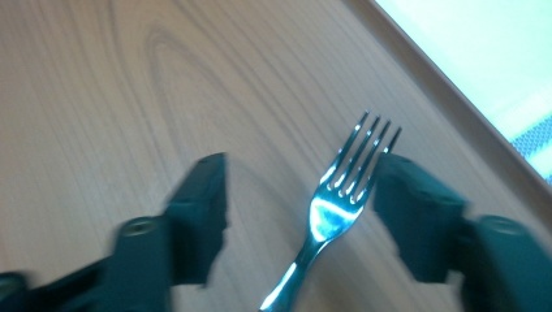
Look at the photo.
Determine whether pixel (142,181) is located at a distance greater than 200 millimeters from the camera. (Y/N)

N

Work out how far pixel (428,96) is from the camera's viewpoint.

Around 158 millimeters.

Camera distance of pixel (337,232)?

That's 143 millimeters.

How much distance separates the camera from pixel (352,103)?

I'd estimate 163 millimeters.

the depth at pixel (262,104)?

It's about 168 millimeters away.

